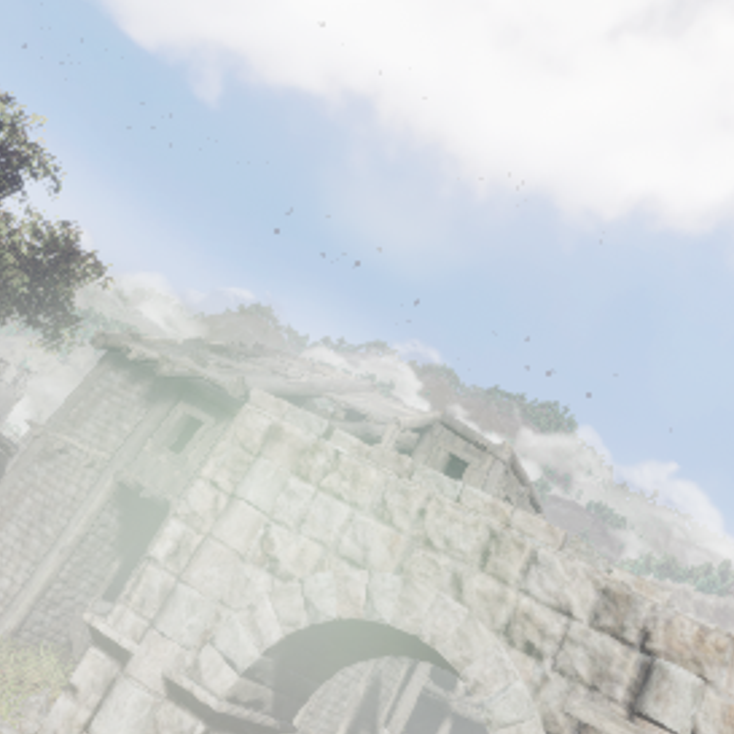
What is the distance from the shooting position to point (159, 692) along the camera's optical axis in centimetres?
1109

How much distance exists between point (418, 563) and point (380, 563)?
1.60ft

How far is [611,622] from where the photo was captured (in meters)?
10.3

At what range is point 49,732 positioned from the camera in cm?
1131

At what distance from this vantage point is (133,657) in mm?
11270

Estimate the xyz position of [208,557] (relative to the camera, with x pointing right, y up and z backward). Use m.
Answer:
(-2.07, -2.45, -11.54)

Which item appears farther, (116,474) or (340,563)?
(116,474)

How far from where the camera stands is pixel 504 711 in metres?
10.1

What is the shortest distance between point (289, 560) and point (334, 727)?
46.1 ft

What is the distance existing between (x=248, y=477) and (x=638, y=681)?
17.8 feet

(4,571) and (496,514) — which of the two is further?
(4,571)

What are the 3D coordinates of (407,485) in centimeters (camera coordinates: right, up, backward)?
(54, -153, -1164)

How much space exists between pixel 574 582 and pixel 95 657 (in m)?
6.21

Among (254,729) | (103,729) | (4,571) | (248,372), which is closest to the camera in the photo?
(103,729)

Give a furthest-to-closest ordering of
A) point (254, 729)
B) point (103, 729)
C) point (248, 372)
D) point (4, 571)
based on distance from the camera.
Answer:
point (248, 372) > point (4, 571) > point (254, 729) > point (103, 729)

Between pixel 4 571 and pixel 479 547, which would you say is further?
pixel 4 571

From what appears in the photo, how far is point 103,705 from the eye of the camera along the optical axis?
1102 centimetres

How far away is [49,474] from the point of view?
22.0m

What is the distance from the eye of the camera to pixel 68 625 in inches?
844

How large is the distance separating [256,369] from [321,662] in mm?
12639

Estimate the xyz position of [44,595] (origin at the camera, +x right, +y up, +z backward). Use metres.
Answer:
(-7.42, -5.19, -20.41)

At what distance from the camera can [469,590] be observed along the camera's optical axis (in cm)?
1087

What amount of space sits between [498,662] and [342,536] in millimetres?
2510
